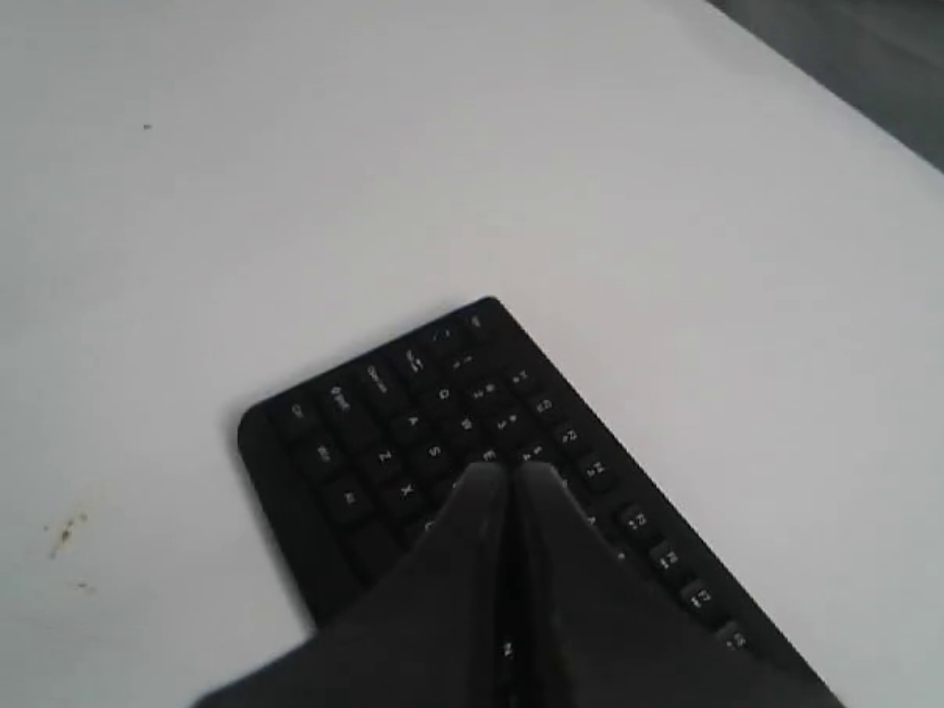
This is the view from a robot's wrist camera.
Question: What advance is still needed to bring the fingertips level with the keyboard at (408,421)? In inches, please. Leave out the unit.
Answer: 8.2

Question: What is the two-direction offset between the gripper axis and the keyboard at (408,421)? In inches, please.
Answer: 1.6 to the left; 3.1 down

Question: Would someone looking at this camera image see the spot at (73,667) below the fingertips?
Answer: yes

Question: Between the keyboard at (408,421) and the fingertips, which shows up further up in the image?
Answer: the keyboard at (408,421)

